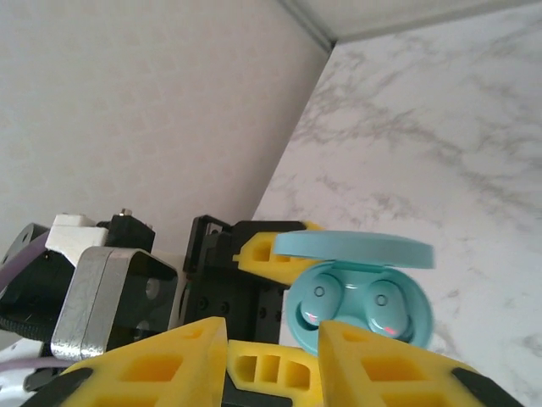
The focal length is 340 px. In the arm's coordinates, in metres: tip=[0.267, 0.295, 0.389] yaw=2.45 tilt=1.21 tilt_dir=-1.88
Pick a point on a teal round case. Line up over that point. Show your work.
Teal round case: pixel (354, 273)
Spot straight below the gripper: right of the image
Offset right in the image ≈ 0.000 m
Offset up in the image ≈ 0.031 m
Image right, in the arm's axes = (cos(yaw), sin(yaw)) = (cos(2.45), sin(2.45)) = (-0.770, 0.638)
Image up, in the arm's axes = (-sin(yaw), cos(yaw)) = (-0.638, -0.770)
Move = offset right × image right + offset up × image up = 0.000 × (-0.770, 0.638) + 0.031 × (-0.638, -0.770) = (-0.020, -0.024) m
Target = tip + move = (0.267, 0.295) + (-0.020, -0.024) = (0.247, 0.271) m
Length of the move = √((-0.020)² + (-0.024)²) = 0.031 m
Lined up already (within 0.02 m)? 0.031 ≥ 0.02, so no
